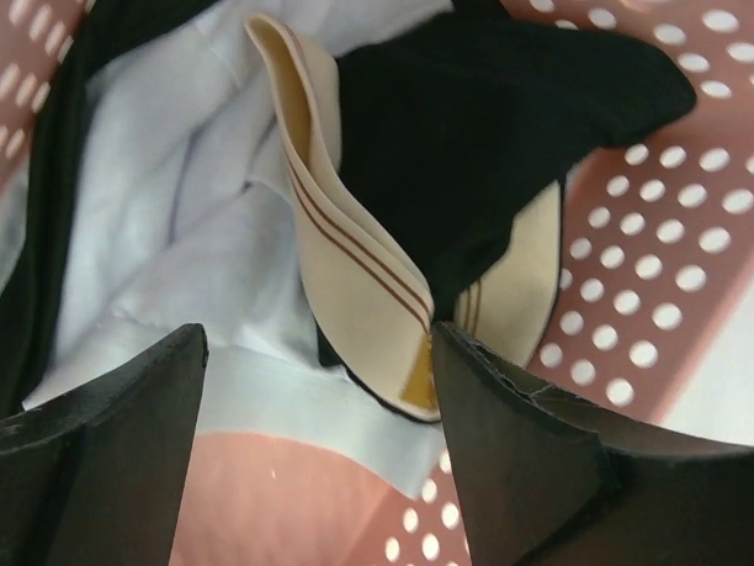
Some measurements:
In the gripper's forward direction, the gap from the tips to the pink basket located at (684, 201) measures 5.9 cm.
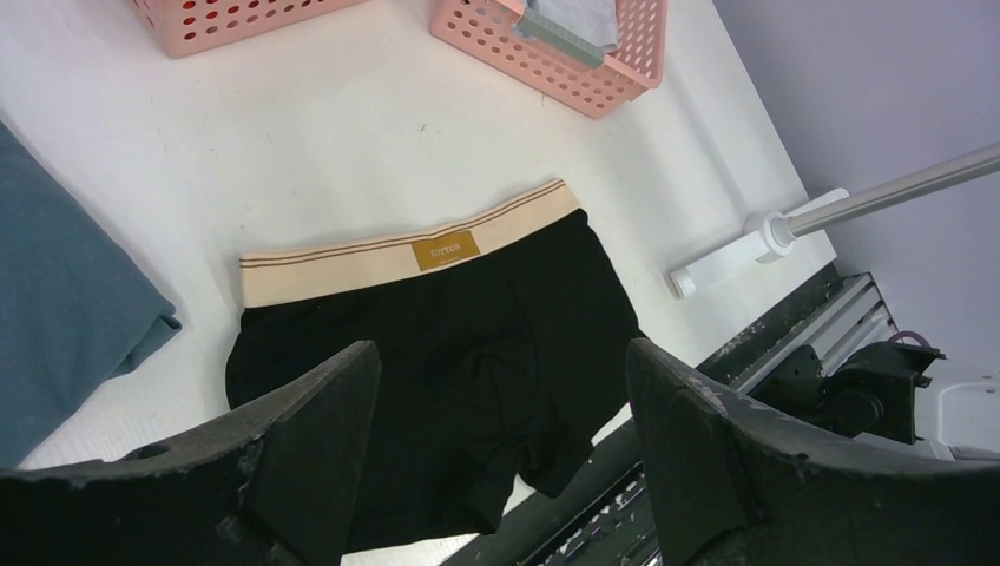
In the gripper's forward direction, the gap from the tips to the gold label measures 20.1 cm.
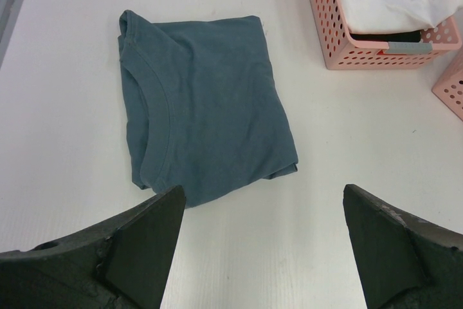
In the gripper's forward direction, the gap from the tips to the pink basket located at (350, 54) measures 30.0 cm.
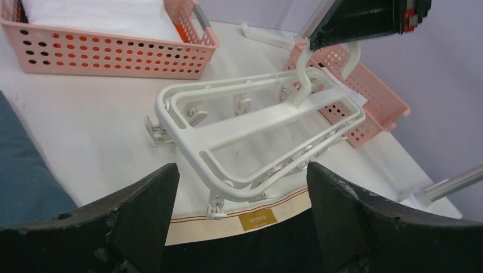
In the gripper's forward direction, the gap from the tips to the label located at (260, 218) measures 5.2 cm.
